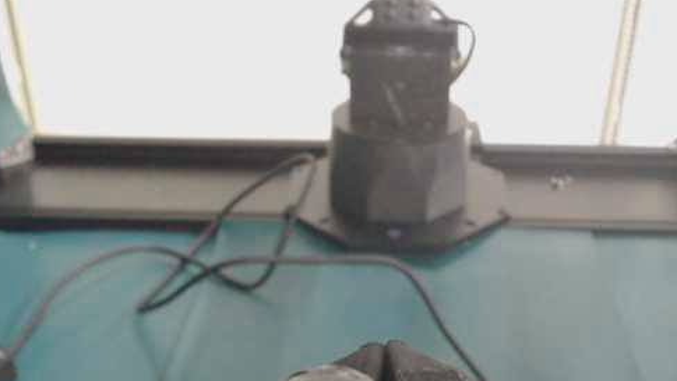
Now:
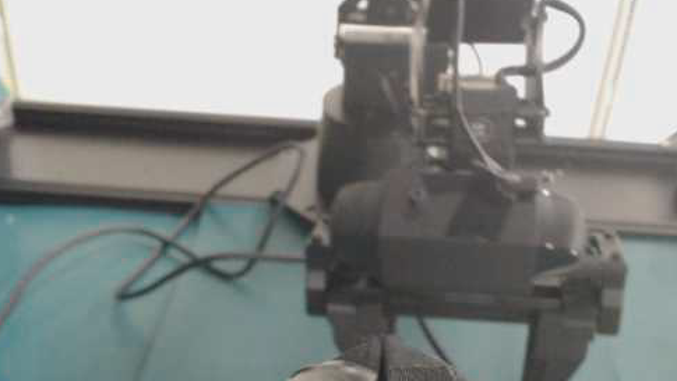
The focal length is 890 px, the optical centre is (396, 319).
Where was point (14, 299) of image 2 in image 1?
[38, 316]
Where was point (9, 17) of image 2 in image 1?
[27, 64]
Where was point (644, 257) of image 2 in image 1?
[656, 252]
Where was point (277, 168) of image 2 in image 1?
[289, 185]
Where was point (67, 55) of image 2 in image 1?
[85, 98]
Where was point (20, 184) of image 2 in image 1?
[41, 213]
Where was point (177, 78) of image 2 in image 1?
[192, 116]
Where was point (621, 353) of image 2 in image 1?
[637, 343]
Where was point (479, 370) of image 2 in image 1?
[496, 364]
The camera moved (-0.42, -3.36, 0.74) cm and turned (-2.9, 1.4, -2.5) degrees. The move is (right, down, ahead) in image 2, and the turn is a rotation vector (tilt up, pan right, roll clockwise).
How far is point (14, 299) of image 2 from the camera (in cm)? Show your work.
Match in image 1: (38, 316)
Lens distortion: small
Corrected for the turn = (38, 316) rotated by (2.9, -1.4, 2.5) degrees = (13, 254)
Parallax in y = 254 − 299 = -45 px
Pixels from centre = 254 − 319 = -65 px
Depth = (focal length × move down − pixels from centre × move ahead) ÷ parallax = (890 × (-3.36) − (-65) × 0.74) ÷ (-45) = (-2990.4 − (-48.1)) ÷ (-45) = -2942.3 ÷ (-45) = 65.4 cm
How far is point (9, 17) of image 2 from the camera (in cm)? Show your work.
Match in image 1: (27, 64)
Lens distortion: small
Corrected for the turn = (27, 64) rotated by (2.9, -1.4, 2.5) degrees = (8, -5)
Parallax in y = -5 − 17 = -22 px
Pixels from centre = -5 − 319 = -324 px
Depth = (focal length × move down − pixels from centre × move ahead) ÷ parallax = (890 × (-3.36) − (-324) × 0.74) ÷ (-22) = (-2990.4 − (-239.76)) ÷ (-22) = -2750.64 ÷ (-22) = 125.0 cm
